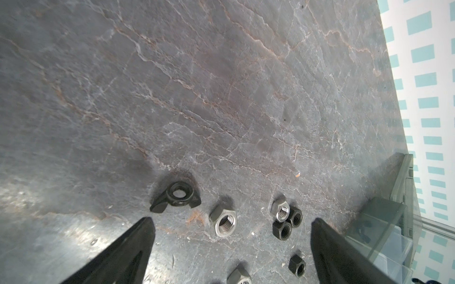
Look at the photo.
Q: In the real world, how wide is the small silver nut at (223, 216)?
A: 2.3 cm
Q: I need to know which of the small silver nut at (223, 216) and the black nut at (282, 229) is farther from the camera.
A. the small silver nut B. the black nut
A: B.
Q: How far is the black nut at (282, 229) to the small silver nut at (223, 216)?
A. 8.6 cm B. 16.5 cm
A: A.
